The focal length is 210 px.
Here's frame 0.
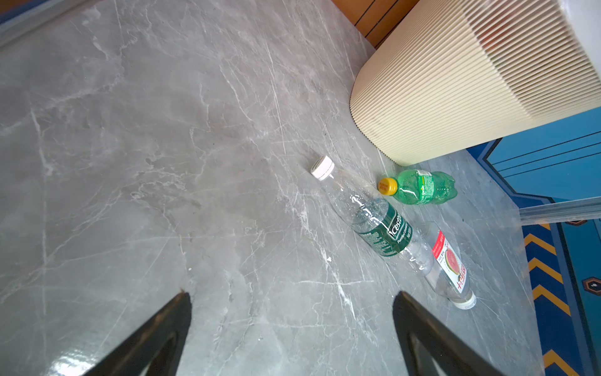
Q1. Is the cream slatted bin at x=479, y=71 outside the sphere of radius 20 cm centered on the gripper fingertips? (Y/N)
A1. Y

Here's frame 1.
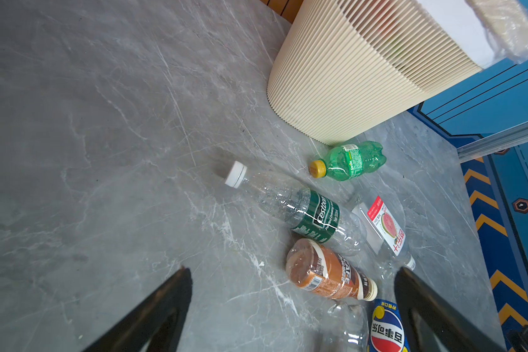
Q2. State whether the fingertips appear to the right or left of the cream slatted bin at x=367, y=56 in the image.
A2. left

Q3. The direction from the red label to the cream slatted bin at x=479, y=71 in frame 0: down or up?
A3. up

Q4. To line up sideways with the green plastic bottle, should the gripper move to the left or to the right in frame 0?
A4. right

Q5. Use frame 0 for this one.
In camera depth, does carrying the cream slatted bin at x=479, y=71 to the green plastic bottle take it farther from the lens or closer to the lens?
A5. farther

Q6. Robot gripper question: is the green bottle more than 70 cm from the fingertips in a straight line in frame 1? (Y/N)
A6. N

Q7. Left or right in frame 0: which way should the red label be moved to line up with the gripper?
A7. left

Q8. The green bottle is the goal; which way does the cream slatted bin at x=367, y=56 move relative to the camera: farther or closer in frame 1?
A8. farther

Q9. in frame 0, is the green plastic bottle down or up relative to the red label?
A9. up

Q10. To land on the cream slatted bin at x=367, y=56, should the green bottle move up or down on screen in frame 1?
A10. up

